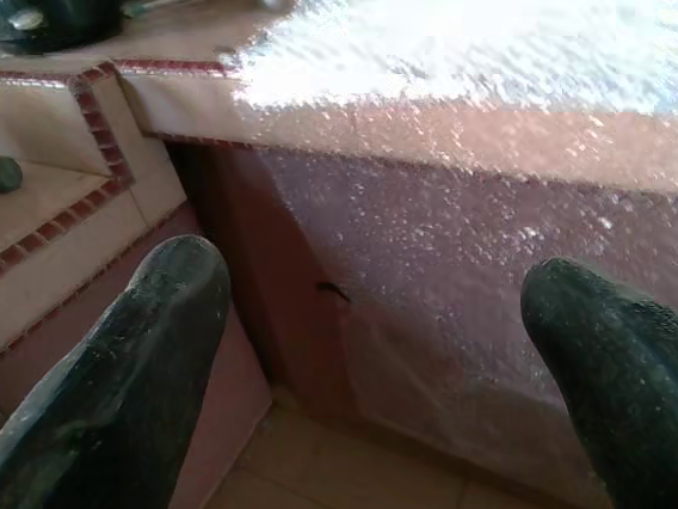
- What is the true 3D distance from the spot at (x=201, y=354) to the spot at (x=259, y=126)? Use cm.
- approximately 37.4 centimetres
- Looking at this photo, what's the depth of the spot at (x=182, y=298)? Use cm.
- approximately 7.8 centimetres
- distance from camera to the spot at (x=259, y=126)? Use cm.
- approximately 43.1 centimetres
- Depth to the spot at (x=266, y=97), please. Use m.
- approximately 0.399 metres
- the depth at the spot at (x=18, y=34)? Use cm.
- approximately 53.8 centimetres
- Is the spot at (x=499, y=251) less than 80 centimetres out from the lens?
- yes
